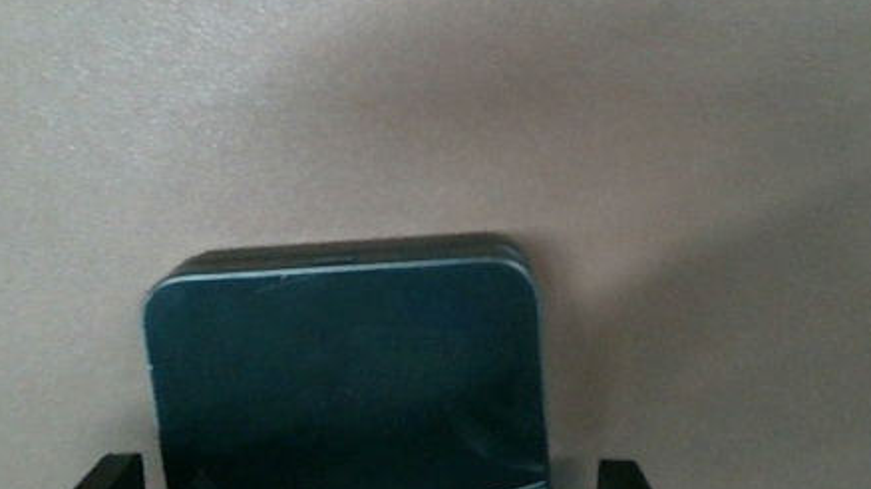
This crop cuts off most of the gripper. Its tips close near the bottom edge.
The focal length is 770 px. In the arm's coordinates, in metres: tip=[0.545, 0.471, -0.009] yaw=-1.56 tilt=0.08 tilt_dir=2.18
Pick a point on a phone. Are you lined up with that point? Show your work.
Phone: pixel (350, 446)
Spot straight below the gripper: (377, 477)
Offset right in the image ≈ -0.003 m
Offset up in the image ≈ 0.017 m
Image right, in the arm's axes = (cos(yaw), sin(yaw)) = (cos(-1.56), sin(-1.56)) = (0.011, -1.000)
Image up, in the arm's axes = (-sin(yaw), cos(yaw)) = (1.000, 0.011)
Move = offset right × image right + offset up × image up = -0.003 × (0.011, -1.000) + 0.017 × (1.000, 0.011) = (0.017, 0.003) m
Target = tip + move = (0.545, 0.471) + (0.017, 0.003) = (0.562, 0.474) m
Length of the move = √(0.017² + 0.003²) = 0.017 m
Lined up (within 0.02 m)? 0.017 < 0.02, so yes
